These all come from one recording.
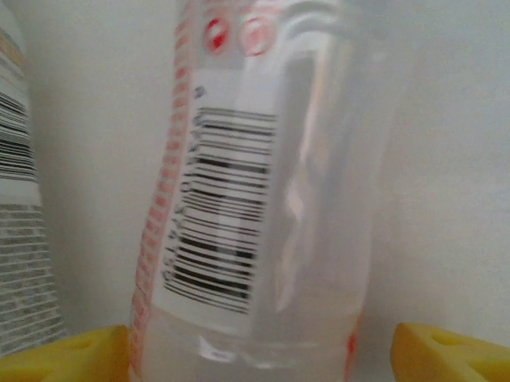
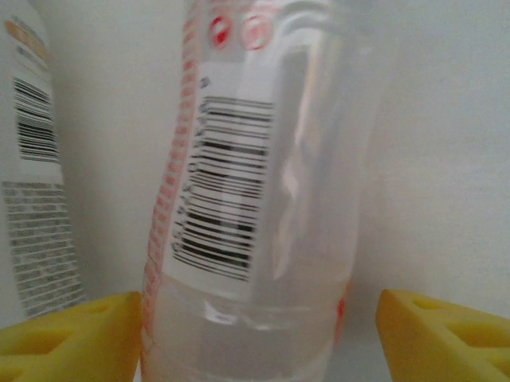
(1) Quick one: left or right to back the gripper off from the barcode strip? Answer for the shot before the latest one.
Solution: right
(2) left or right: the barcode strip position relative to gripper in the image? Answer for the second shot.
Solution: left
